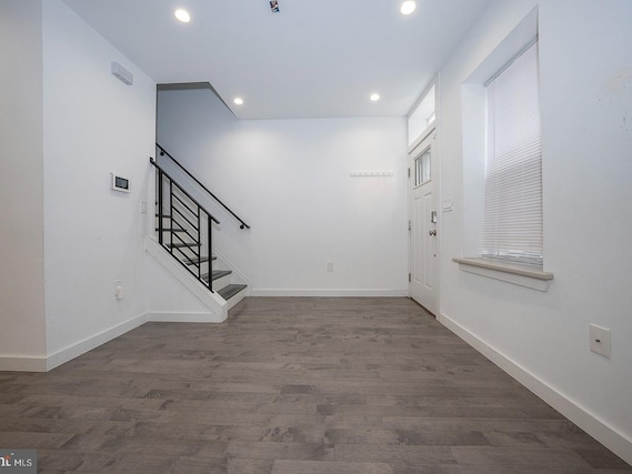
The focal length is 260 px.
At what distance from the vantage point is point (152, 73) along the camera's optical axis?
287 centimetres

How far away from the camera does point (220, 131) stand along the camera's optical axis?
405 cm

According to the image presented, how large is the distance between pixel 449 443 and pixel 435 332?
1.46 metres

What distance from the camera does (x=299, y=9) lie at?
2.00 meters

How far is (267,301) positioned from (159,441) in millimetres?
2544

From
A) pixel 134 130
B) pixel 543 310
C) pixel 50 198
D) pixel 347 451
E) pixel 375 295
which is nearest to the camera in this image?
pixel 347 451

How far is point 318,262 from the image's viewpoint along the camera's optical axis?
3994 millimetres

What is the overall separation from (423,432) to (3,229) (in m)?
2.96

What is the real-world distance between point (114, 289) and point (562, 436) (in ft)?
10.9

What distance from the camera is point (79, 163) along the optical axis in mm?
2071

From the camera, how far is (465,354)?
2.03 metres

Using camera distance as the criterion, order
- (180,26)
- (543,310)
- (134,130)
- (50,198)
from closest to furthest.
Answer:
(543,310) < (50,198) < (180,26) < (134,130)

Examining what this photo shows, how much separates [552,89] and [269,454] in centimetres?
232

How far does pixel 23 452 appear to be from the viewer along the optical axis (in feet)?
3.61

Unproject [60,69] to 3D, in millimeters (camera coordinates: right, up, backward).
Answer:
(-1924, 1264, -1928)

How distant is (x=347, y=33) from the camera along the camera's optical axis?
2.25m

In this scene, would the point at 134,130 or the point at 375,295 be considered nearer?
the point at 134,130

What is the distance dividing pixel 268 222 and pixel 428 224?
2.30 metres

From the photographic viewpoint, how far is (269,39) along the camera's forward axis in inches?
91.8

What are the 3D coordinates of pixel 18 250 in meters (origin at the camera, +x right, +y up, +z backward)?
(-2.10, -0.09, -1.81)

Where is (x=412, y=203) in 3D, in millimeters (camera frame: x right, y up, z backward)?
(1412, 486, -3740)

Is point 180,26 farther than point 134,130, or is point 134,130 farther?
point 134,130

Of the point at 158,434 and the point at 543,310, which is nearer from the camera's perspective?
the point at 158,434
